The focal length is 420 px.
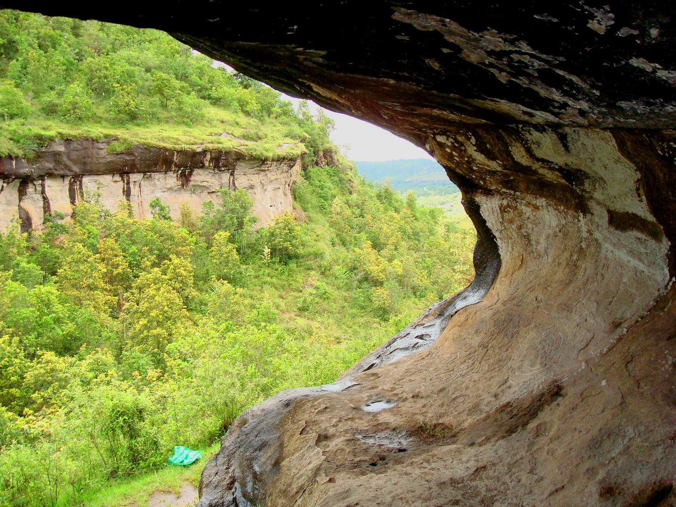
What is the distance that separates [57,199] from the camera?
24781mm

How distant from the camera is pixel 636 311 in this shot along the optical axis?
4.17m

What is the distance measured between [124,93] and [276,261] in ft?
49.3

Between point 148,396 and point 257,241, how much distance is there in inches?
804

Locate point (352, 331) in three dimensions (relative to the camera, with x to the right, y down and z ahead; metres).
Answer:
(0.87, 4.70, 25.41)

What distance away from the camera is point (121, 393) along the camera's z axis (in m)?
10.8

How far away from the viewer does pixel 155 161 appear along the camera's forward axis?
1080 inches

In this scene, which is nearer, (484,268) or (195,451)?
(484,268)

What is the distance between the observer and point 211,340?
1473 centimetres

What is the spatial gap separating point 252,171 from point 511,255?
2782 cm

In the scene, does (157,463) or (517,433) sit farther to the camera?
(157,463)

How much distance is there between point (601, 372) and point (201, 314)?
20.4 metres

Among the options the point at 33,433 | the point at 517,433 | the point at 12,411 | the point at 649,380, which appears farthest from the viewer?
the point at 12,411

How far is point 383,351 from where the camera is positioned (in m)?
8.56

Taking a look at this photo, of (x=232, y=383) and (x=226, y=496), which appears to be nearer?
(x=226, y=496)

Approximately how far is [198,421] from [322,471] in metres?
8.07

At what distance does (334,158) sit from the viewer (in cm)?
4644

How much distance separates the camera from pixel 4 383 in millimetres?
14258

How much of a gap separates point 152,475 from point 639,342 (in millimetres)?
10431

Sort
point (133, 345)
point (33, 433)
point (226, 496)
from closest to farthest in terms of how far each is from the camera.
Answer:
1. point (226, 496)
2. point (33, 433)
3. point (133, 345)

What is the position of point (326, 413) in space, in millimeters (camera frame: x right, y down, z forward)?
(-151, 2189, 5754)

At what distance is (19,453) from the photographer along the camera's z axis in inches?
348

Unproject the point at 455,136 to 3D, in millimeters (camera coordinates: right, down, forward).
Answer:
(1432, -1421, 5117)
